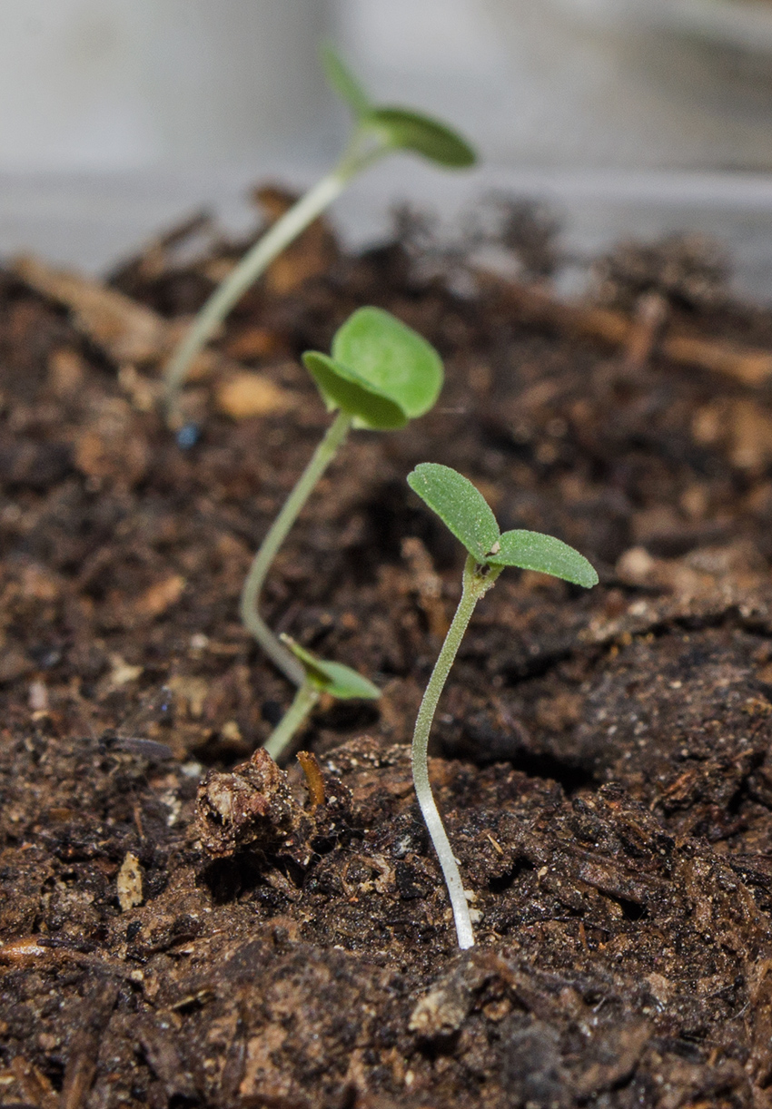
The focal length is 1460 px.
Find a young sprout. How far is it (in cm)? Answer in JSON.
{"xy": [477, 583], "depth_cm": 11.5}
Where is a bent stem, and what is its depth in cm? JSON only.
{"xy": [422, 738], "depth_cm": 11.6}
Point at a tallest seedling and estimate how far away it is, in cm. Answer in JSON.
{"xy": [354, 160], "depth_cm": 19.4}
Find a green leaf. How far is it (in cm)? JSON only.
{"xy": [544, 557], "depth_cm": 11.0}
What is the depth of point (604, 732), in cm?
13.9
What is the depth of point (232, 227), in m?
0.256
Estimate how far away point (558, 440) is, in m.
0.206
